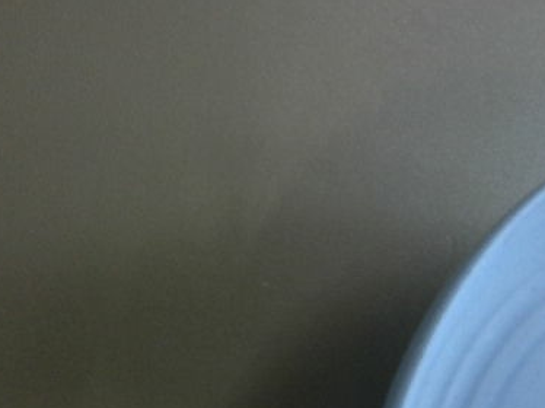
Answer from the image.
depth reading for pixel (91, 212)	17.6 cm
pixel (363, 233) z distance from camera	19.8 cm
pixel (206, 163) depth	18.8 cm
